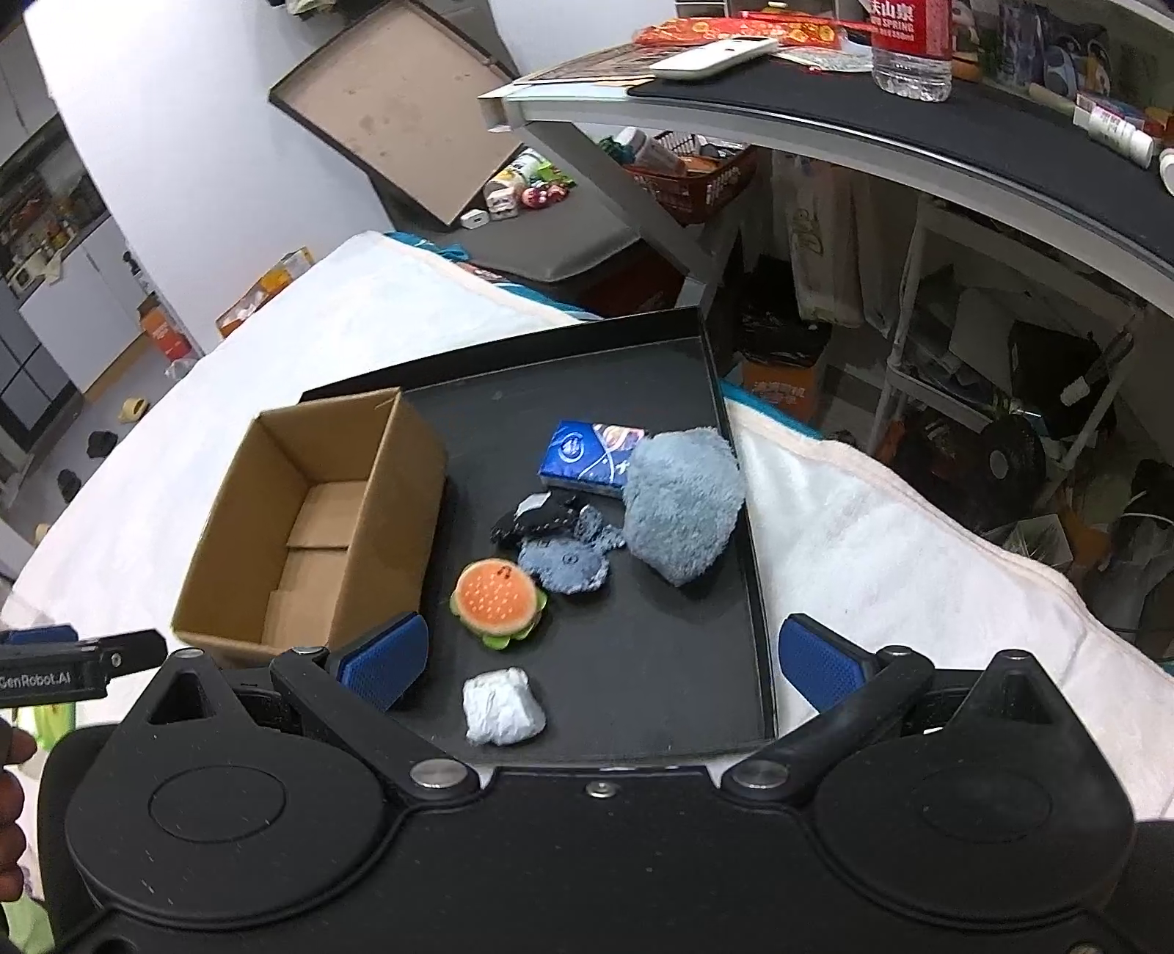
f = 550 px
To push the cardboard box located at <315, 544> off the farther of the photo's left and right edges, which side of it do I poke, left or right?
Left
Taking x to grow rightward, would the offset dx = x_centre - x_object for the cardboard box located at <315, 544> be negative or positive?
Positive
